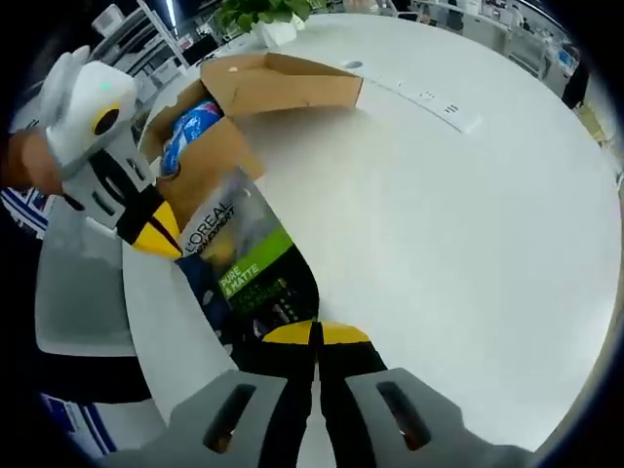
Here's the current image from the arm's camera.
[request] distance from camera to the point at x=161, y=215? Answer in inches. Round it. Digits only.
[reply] 6
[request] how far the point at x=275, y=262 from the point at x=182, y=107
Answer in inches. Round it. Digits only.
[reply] 16
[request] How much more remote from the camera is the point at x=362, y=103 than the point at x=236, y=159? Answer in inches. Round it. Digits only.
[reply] 2
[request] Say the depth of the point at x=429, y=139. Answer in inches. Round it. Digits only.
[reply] 8
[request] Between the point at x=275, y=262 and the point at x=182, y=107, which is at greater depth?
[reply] point at x=182, y=107
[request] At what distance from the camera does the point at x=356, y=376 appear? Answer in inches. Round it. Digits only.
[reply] 2
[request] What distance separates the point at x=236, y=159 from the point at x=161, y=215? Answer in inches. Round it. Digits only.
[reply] 4
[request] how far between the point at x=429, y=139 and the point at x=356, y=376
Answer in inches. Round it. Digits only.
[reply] 9
